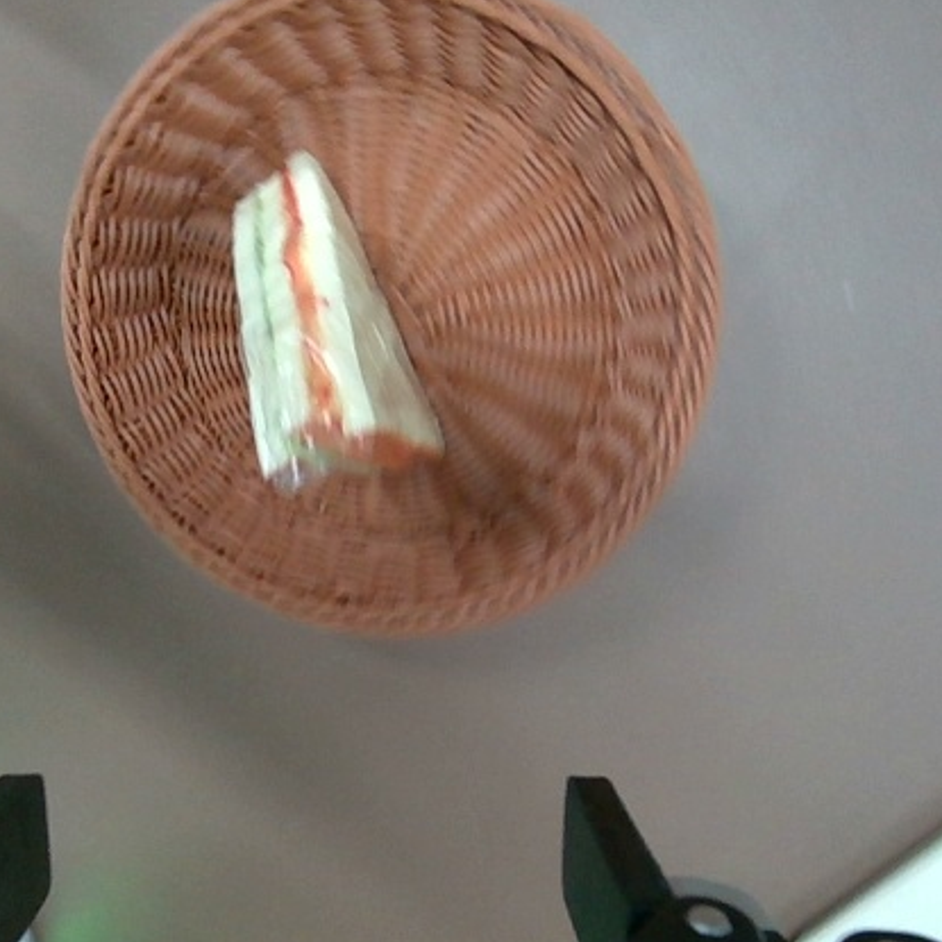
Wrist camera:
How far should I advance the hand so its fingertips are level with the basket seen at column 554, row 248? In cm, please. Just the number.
26.2
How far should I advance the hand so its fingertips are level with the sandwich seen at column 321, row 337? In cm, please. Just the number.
20.0
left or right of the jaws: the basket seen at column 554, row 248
right
